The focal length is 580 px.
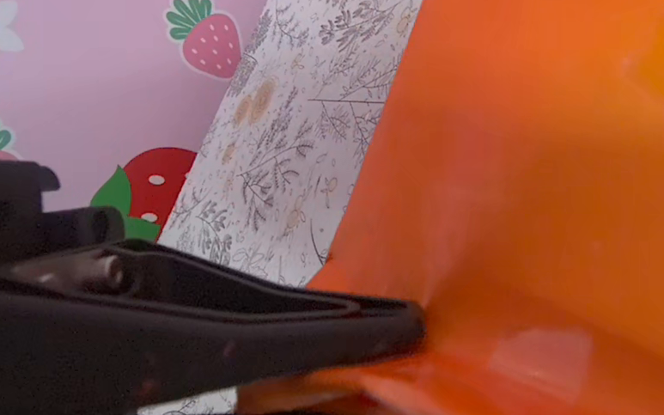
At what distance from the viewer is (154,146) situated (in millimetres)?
654

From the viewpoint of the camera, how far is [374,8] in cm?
37.6

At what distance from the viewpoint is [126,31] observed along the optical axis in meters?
0.615

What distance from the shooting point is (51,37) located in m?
0.590

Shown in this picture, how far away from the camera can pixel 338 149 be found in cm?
35.3

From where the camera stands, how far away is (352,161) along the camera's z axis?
1.092 ft

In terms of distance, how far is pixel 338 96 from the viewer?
0.377 m

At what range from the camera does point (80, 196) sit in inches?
25.08

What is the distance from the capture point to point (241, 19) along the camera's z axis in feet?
2.160
